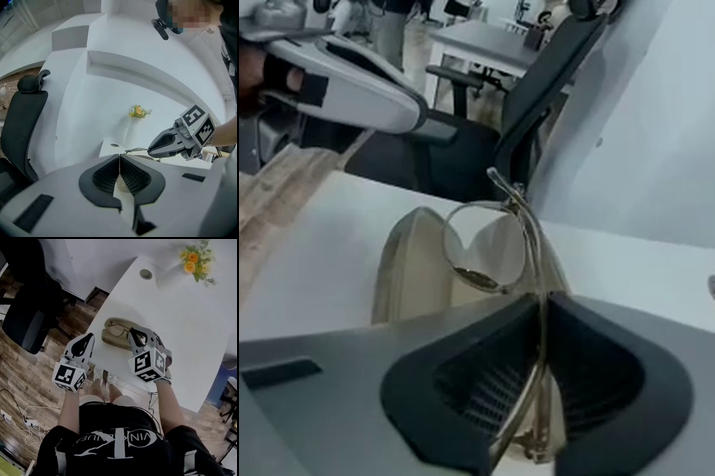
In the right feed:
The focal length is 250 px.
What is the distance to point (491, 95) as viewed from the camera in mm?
2676

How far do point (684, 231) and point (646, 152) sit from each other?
226 mm

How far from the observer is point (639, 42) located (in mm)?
347

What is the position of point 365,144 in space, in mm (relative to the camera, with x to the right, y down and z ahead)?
(-399, -300, 834)

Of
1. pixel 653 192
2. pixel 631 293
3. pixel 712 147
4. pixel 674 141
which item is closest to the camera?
pixel 631 293

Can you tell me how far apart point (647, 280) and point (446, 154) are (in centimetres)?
76.9

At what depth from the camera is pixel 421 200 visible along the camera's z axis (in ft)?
0.963

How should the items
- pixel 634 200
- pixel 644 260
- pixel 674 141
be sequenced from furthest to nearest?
pixel 634 200
pixel 674 141
pixel 644 260

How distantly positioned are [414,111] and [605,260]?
255 mm

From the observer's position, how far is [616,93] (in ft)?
1.426

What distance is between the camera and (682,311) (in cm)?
24.0

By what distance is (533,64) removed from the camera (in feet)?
2.395

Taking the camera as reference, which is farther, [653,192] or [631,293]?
[653,192]

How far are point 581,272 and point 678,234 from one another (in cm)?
37.5

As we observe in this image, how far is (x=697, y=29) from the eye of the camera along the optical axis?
0.252 meters

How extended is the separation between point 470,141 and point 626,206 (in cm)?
62.6

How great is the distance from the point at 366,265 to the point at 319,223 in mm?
68

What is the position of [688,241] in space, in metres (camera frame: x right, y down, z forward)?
(0.437, 0.034, 0.417)

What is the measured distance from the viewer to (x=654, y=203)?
52.9cm

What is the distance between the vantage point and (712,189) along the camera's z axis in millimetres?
352

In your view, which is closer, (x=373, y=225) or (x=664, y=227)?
(x=373, y=225)

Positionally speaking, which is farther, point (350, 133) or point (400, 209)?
point (400, 209)

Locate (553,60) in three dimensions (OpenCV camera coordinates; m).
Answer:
(0.176, -0.448, 0.507)
